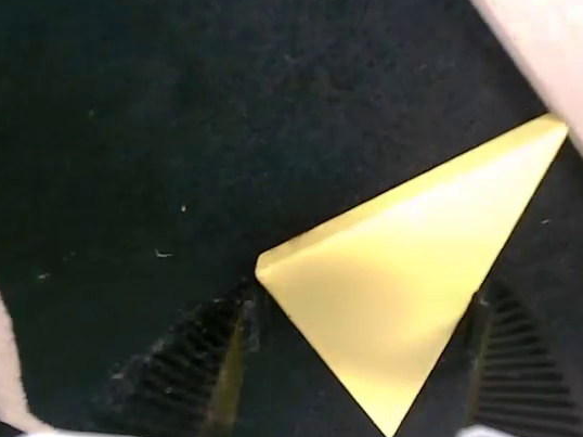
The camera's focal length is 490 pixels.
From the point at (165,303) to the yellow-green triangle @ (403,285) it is 0.060 metres.
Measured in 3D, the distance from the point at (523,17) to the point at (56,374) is 0.145 metres.
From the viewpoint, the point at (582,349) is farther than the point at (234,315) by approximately 0.021 metres.
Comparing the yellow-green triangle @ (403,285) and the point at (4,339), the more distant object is the point at (4,339).
